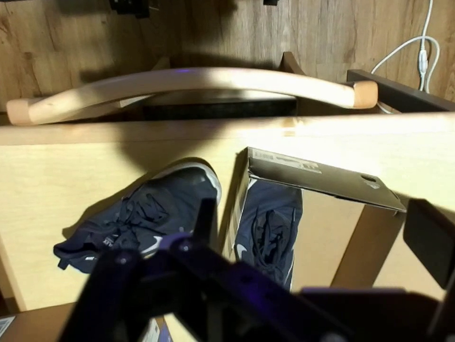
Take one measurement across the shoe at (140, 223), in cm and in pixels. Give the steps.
Real size ≈ 28.1 cm
Opposite edges: (73, 266), (216, 176)
Apparent size = √((216 − 73)² + (266 − 176)²) = 169 px
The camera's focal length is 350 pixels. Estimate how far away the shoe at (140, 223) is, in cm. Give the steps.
Distance = focal length × real size ÷ apparent size = 350 × 28.1 ÷ 169 = 58.2 cm
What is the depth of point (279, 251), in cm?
52.9
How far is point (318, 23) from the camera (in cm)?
122.9
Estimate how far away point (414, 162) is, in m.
0.576
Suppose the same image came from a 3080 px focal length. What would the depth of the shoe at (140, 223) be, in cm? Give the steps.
Distance = focal length × real size ÷ apparent size = 3080 × 28.1 ÷ 169 = 512.1 cm
